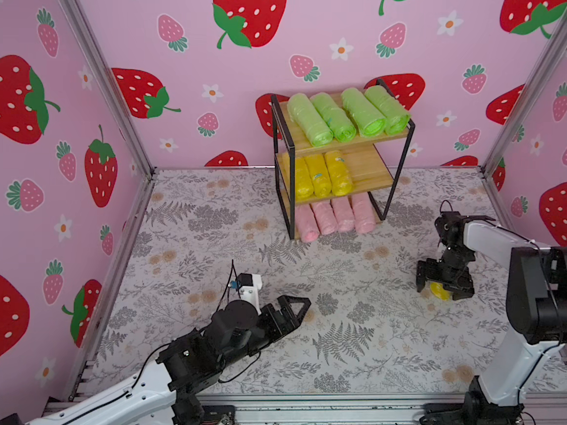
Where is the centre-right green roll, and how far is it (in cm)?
(396, 120), 80.3 cm
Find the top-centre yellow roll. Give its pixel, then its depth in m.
(321, 181), 0.902 m
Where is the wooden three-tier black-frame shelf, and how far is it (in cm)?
(376, 160), 102.9 cm
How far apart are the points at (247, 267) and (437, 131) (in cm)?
73.2
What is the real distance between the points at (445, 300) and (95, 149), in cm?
100.8
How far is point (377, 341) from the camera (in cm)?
86.8
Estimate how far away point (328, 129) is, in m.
0.783
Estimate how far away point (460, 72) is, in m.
1.012
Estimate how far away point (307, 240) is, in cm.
103.1
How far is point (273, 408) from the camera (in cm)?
78.3
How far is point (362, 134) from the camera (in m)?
0.811
